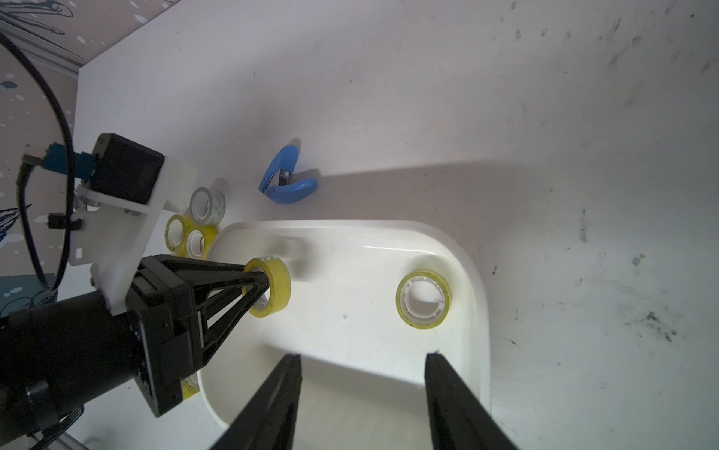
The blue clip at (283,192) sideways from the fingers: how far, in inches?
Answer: left: 3.2 inches
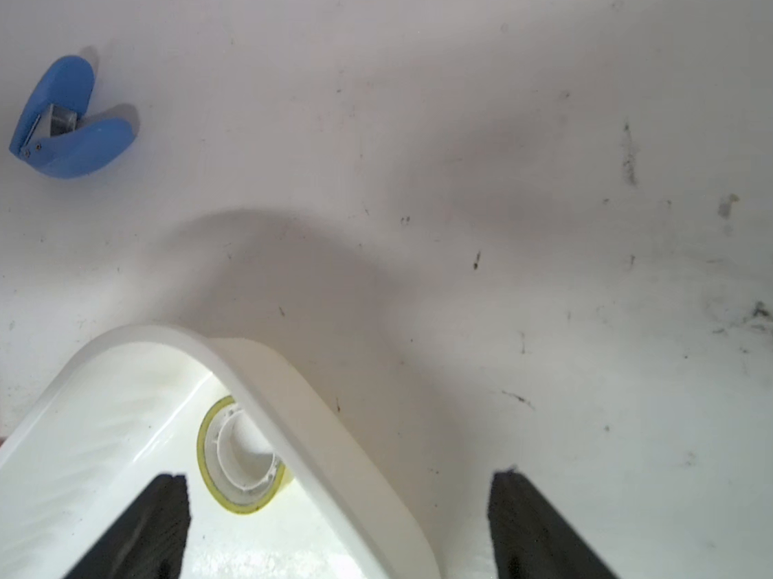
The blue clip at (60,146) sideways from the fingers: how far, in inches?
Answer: left: 5.5 inches
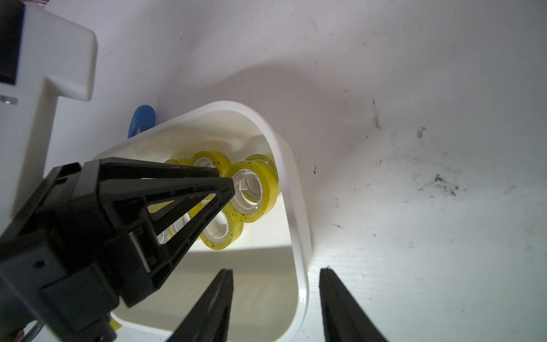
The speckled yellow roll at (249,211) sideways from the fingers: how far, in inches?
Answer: left: 0.9 inches
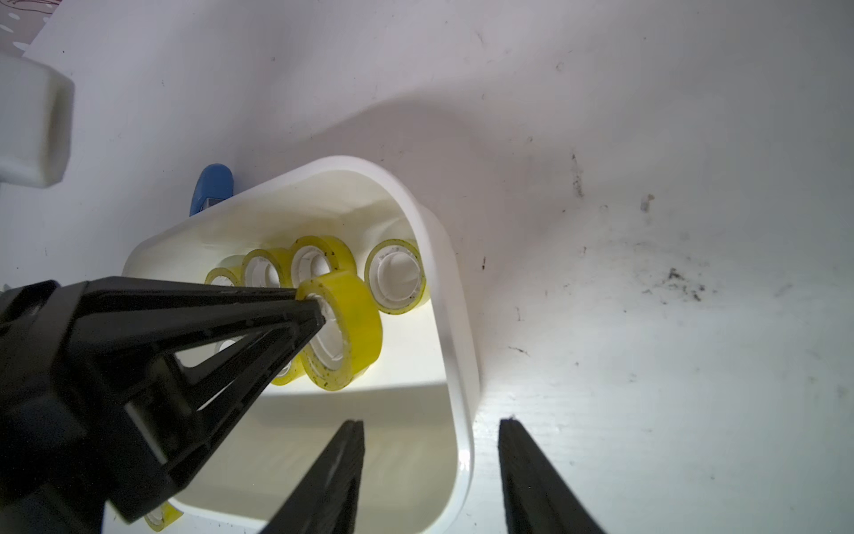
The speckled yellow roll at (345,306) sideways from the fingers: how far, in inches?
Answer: left: 1.9 inches
